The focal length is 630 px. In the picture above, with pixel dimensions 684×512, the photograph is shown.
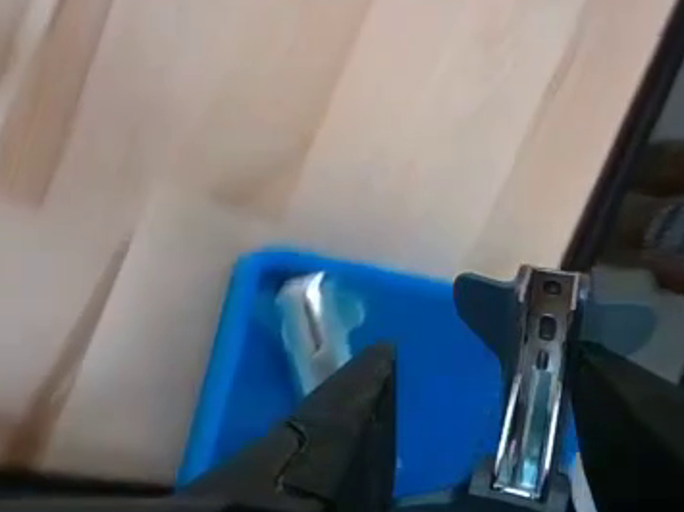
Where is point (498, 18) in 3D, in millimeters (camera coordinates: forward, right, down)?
(257, 66, -100)

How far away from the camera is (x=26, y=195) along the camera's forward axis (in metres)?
0.203

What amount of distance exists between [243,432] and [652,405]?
19.3 cm

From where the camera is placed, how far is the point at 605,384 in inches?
3.17

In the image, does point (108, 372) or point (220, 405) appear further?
point (108, 372)

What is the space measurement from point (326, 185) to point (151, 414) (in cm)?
10.7

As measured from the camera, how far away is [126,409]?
0.234 m

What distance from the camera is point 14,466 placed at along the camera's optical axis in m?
0.222

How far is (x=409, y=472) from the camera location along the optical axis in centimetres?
28.4

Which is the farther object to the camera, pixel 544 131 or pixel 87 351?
pixel 544 131

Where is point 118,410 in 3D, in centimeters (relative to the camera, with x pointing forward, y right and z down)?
(23.2, -7.8, 5.5)

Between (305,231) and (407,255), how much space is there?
0.048 m

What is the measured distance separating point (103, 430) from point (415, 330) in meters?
0.124

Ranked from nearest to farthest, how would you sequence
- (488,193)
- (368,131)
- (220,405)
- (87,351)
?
(220,405) < (87,351) < (368,131) < (488,193)

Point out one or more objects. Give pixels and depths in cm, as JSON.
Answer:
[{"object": "dark-winged staple remover", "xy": [530, 366], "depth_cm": 9.8}]

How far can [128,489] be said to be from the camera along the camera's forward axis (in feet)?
0.791

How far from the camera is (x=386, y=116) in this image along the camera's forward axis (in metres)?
0.247

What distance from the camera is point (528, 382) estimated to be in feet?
0.320
